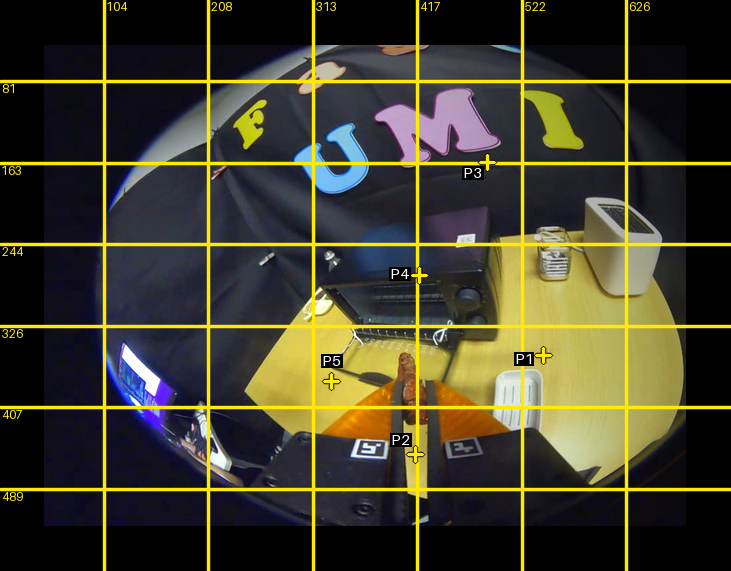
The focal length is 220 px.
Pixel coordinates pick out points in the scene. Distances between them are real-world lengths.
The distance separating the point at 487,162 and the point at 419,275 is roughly 57 centimetres.
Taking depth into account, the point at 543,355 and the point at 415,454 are 30 centimetres apart.
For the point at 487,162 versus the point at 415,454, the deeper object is the point at 487,162.
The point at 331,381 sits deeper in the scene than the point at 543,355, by 23 centimetres.
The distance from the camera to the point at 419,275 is 31 centimetres.
